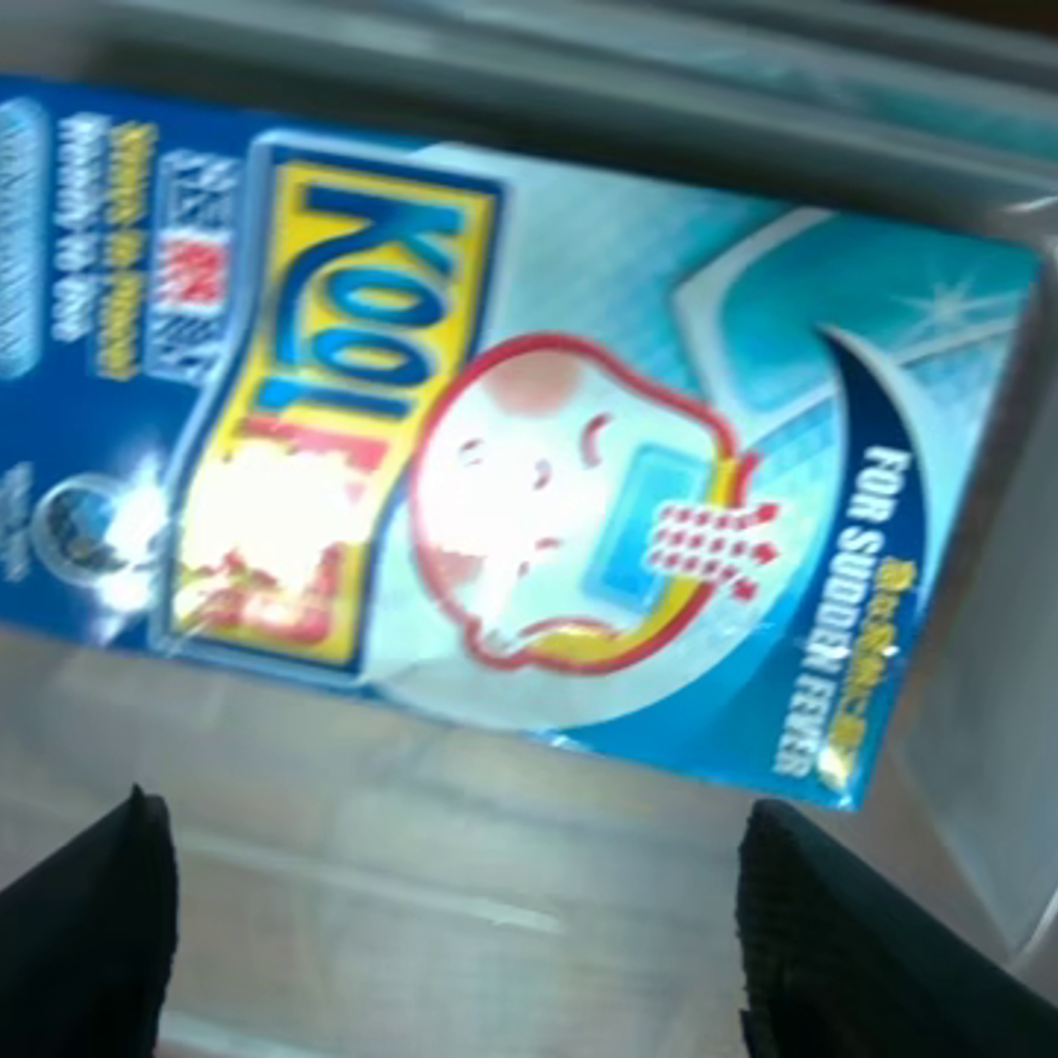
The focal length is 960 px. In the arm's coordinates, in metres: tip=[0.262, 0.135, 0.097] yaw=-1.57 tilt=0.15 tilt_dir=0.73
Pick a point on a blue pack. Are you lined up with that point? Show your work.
Blue pack: pixel (480, 430)
Where the gripper would land: (513, 530)
Gap right in the picture ≈ -0.005 m
Gap up in the picture ≈ 0.028 m
Picture right, in the arm's axes = (cos(yaw), sin(yaw)) = (cos(-1.57), sin(-1.57)) = (0.001, -1.000)
Picture up, in the arm's axes = (-sin(yaw), cos(yaw)) = (1.000, 0.001)
Move = gap right * picture right + gap up * picture up = -0.005 * (0.001, -1.000) + 0.028 * (1.000, 0.001) = (0.028, 0.005) m
Goal = tip + move = (0.262, 0.135) + (0.028, 0.005) = (0.290, 0.140) m
Length of the move = sqrt(0.028^2 + 0.005^2) = 0.028 m
Lined up (within 0.02 m)? 0.028 >= 0.02, so no
